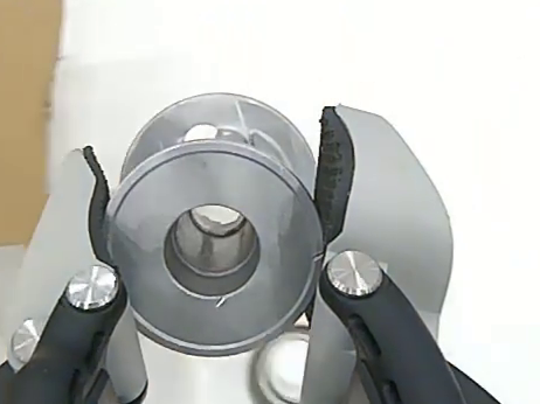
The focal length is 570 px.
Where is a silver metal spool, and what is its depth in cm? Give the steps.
Pixel: (213, 222)
Opposite edges: (109, 236), (317, 214)
Size in the image = sqrt((317 - 109)^2 + (236 - 214)^2) = 209 px
Physical size ≈ 4.0 cm
Distance from the camera = focal length * physical size / size in the image = 570 * 4.0 / 209 = 10.9 cm
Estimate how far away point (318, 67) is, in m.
0.44
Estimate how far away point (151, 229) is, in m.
0.11
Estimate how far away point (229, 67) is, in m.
0.45
